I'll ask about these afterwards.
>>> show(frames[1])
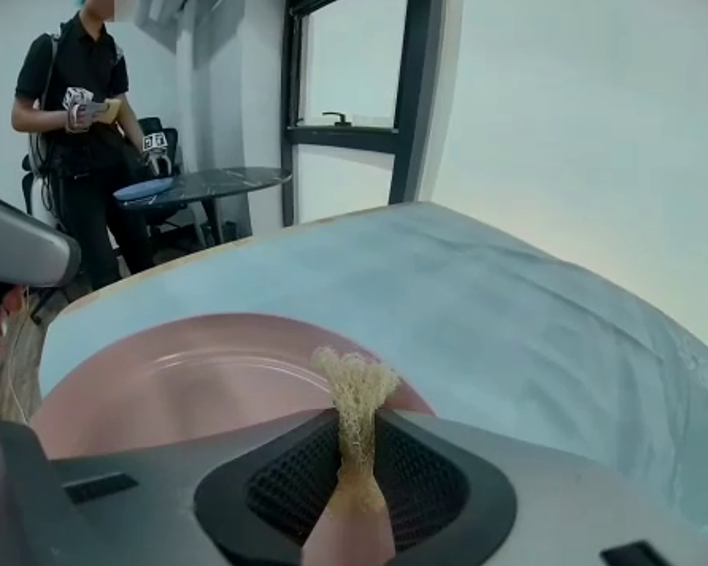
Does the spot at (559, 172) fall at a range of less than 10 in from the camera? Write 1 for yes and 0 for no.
0
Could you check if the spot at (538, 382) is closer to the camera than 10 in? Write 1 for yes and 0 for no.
1
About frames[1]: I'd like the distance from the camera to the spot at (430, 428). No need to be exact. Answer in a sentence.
The spot at (430, 428) sits about 3 in away.
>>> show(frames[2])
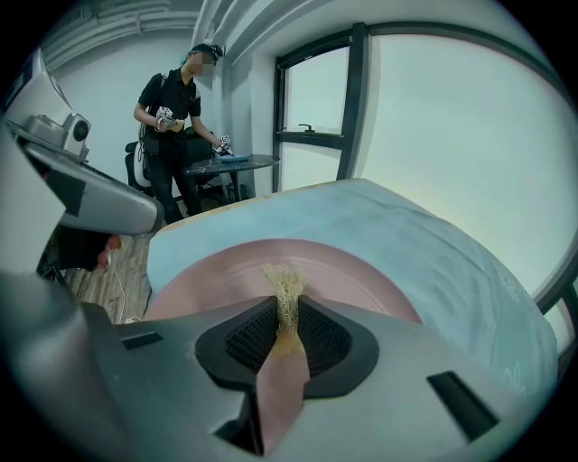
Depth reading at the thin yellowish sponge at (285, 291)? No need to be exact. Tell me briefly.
4 in.
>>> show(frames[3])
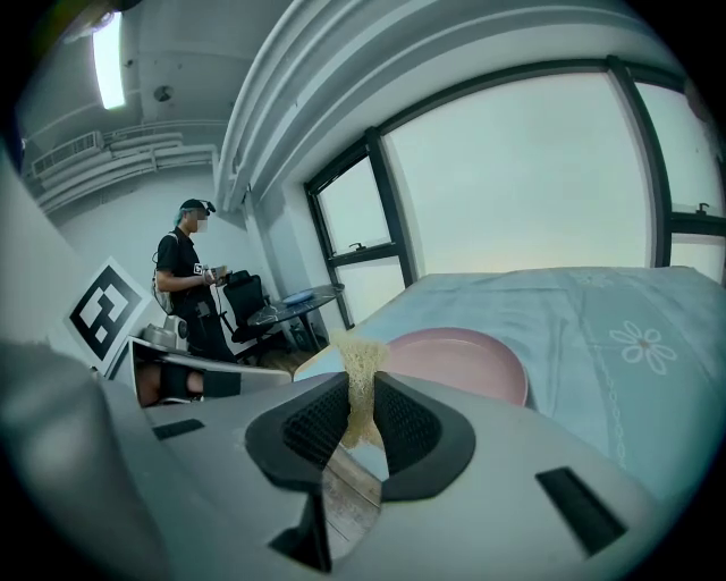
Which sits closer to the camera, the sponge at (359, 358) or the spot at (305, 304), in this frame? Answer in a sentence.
The sponge at (359, 358) is nearer.
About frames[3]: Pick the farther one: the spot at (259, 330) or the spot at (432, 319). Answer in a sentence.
The spot at (259, 330) is farther.
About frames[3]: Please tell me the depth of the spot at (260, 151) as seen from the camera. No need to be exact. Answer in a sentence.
The depth is 41 in.
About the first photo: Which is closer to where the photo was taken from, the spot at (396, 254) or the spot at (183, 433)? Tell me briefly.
Going with the spot at (183, 433).
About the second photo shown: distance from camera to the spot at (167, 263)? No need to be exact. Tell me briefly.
Estimated at 6 in.
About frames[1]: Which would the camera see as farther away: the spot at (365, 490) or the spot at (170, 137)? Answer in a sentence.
The spot at (170, 137) sits farther back.
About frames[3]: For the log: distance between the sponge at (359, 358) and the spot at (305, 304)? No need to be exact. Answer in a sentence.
I'd say 41 in.
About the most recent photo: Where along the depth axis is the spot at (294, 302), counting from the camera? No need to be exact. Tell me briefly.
Depth: 46 in.
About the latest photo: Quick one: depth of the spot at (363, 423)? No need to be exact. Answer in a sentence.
It's about 4 in away.
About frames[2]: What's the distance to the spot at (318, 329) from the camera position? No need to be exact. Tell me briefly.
Maybe 3 in.
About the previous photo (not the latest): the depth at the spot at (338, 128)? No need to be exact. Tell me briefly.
Close to 33 in.
